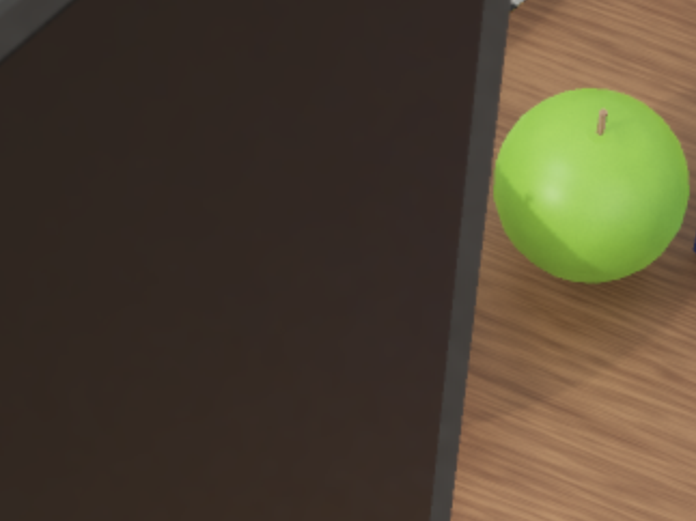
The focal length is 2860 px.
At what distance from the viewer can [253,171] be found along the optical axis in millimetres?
439

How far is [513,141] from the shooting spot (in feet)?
2.883

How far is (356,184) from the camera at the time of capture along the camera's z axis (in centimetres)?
47.7

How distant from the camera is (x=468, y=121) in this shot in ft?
1.649

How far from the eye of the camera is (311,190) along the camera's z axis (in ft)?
1.517
